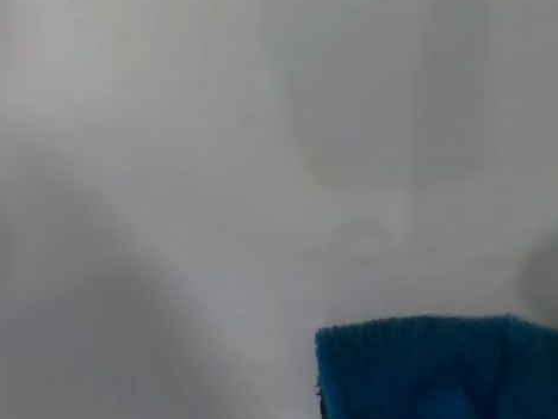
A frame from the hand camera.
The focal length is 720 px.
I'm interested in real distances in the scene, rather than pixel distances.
The spot at (419, 1) and the spot at (353, 171) sit about 2.2 inches from each other.
The spot at (419, 1) lies at roughly 8.8 inches from the camera.
The real-world distance between the spot at (240, 97) and the spot at (364, 233) is approximately 2.3 inches.
A string stretched from the spot at (444, 251) to the spot at (285, 211) would measure 2.0 inches.
The spot at (364, 233) has a depth from the camera of 8.9 inches.
From the lens, the spot at (285, 211) is about 9.1 inches away.
The distance between the lens and the spot at (353, 171) is 8.9 inches.
The spot at (444, 251) sits 8.8 inches from the camera.
